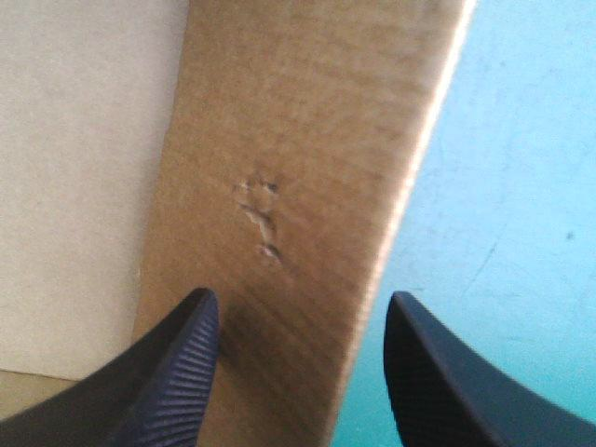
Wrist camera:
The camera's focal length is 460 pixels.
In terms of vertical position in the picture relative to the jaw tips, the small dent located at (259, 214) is further up.
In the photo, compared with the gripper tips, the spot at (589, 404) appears lower.
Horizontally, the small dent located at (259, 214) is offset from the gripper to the left.
